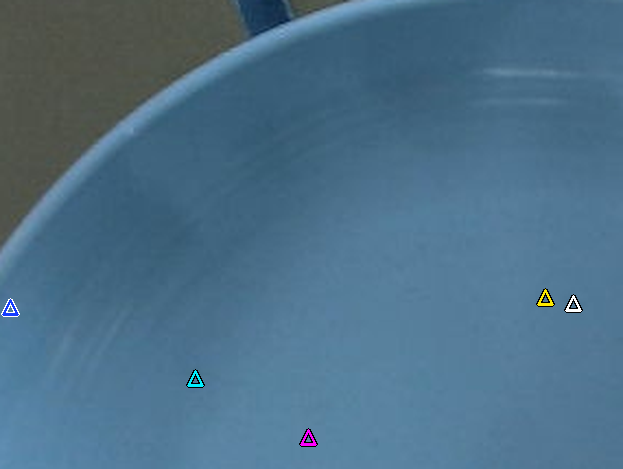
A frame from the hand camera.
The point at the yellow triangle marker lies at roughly 16 centimetres from the camera.
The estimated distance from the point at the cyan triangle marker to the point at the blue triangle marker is 3 centimetres.
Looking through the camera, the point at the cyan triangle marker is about 18 centimetres away.
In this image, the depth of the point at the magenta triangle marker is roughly 18 centimetres.
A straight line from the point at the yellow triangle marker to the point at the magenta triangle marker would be 5 centimetres long.
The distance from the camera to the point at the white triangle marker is 16 centimetres.
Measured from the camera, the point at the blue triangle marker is 17 centimetres away.
